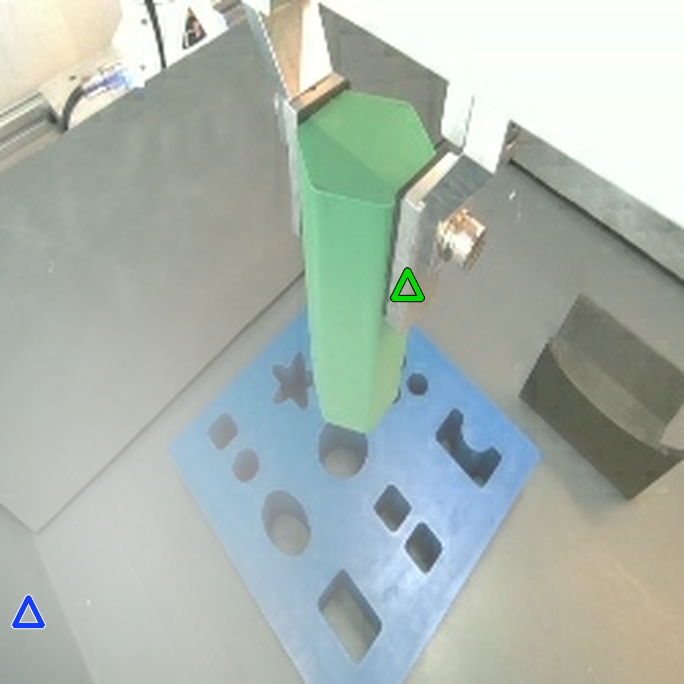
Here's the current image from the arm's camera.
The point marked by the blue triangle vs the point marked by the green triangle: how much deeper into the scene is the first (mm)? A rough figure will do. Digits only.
197
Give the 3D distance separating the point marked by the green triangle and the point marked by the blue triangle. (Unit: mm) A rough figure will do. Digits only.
368
